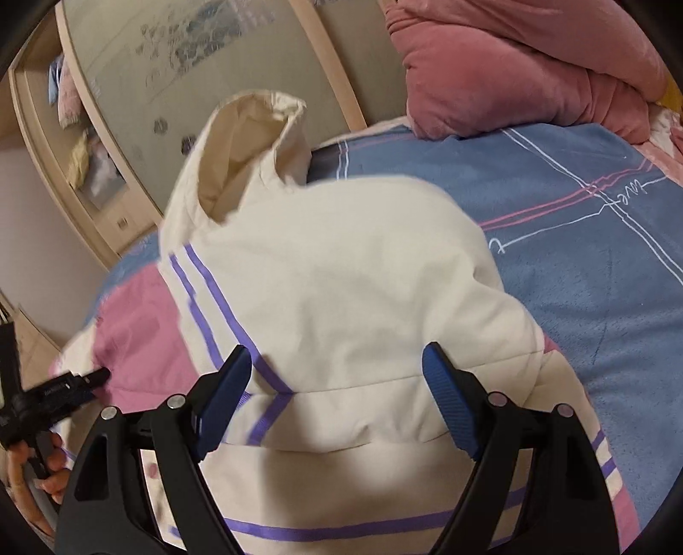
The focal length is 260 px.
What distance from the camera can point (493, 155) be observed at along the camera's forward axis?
0.293 meters

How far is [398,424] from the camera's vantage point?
105mm

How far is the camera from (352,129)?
26.02 inches

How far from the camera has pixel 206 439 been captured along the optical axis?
63mm

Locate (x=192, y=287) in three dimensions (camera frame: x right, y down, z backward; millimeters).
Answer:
(-108, 6, -175)

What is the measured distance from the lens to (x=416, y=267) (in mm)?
127

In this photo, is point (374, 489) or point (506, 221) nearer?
point (374, 489)

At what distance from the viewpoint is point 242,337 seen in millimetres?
136

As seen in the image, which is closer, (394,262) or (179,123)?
(394,262)

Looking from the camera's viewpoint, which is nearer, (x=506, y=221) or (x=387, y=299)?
(x=387, y=299)

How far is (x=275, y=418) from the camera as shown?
0.397 ft

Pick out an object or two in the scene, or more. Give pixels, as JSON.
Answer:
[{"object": "bed", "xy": [576, 256]}]

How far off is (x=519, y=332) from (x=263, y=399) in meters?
0.134

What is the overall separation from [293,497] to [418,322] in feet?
0.369

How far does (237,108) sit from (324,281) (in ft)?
1.255

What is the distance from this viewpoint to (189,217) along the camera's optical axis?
0.289m

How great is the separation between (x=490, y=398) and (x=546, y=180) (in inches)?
11.48

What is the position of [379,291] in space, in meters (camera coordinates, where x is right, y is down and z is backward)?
(0.021, 0.006, -0.130)
